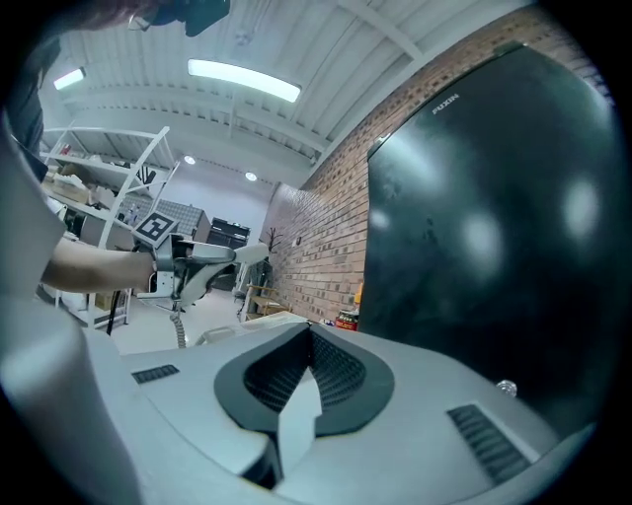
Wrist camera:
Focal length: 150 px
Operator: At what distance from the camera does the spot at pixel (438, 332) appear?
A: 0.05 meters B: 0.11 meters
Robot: B: 0.11 meters
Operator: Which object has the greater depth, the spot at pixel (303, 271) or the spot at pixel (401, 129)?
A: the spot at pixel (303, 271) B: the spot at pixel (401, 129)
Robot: A: the spot at pixel (303, 271)
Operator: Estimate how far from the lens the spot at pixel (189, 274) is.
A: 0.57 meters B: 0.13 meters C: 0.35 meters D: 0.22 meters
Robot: D: 0.22 meters
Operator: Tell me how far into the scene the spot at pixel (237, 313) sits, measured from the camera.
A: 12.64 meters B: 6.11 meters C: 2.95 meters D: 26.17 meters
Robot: C: 2.95 meters
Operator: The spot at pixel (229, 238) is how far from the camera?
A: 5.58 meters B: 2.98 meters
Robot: A: 5.58 meters
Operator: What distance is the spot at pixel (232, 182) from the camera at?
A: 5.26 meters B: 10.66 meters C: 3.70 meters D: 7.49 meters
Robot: A: 5.26 meters
